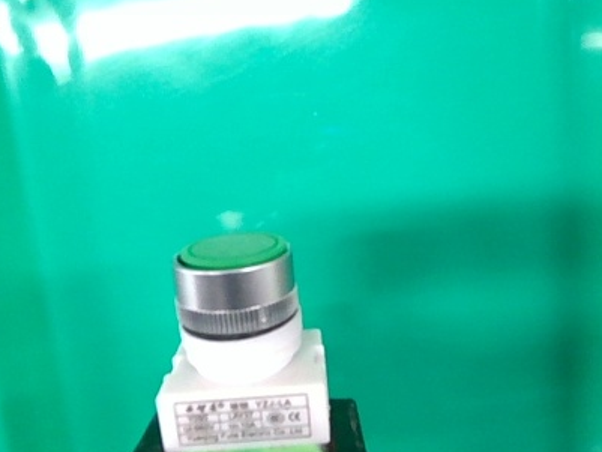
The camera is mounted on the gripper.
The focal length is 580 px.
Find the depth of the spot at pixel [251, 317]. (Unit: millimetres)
Approx. 128 mm
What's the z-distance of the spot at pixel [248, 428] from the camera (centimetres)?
Approx. 12.9 cm
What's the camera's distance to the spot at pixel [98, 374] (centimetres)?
Approx. 24.0 cm
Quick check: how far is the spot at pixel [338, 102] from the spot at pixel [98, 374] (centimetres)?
Approx. 14.7 cm
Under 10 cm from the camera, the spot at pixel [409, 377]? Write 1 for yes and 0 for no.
0
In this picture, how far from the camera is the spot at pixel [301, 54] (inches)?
Approx. 8.3 in
